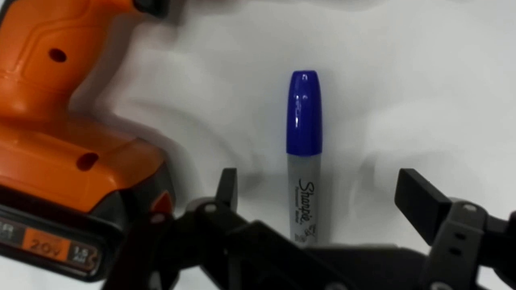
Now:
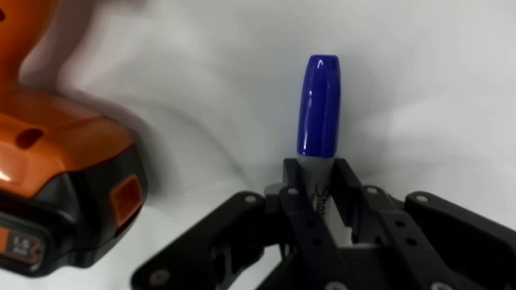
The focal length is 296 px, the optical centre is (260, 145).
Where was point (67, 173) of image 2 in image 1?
[118, 191]
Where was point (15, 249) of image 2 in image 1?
[75, 258]
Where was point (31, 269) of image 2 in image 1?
[89, 274]
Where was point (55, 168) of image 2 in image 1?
[109, 187]
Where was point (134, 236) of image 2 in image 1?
hidden
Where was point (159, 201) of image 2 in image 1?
hidden
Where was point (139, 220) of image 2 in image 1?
hidden
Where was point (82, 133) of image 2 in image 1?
[126, 155]
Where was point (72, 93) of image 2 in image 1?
[108, 116]
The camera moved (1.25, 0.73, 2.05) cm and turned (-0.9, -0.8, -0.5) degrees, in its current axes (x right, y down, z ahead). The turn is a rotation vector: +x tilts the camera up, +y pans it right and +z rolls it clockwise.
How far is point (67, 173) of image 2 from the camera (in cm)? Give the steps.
Match in image 1: (118, 191)
Lens distortion: small
With the camera's turn undone = (118, 191) rotated by (0.9, 0.8, 0.5) degrees = (123, 185)
Shift in x = 123 - 67 = 56 px
Pixels from centre = 123 - 260 = -137 px
Depth = (focal length × move right - pixels from centre × move ahead) / shift = (296 × 1.25 - (-137) × 2.05) / 56 = (370 - (-280.85)) / 56 = 650.85 / 56 = 11.6 cm
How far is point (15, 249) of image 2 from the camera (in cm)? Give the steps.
Match in image 1: (75, 258)
Lens distortion: small
With the camera's turn undone = (75, 258) rotated by (0.9, 0.8, 0.5) degrees = (81, 250)
Shift in x = 81 - 15 = 66 px
Pixels from centre = 81 - 260 = -179 px
Depth = (focal length × move right - pixels from centre × move ahead) / shift = (296 × 1.25 - (-179) × 2.05) / 66 = (370 - (-366.95)) / 66 = 736.95 / 66 = 11.2 cm
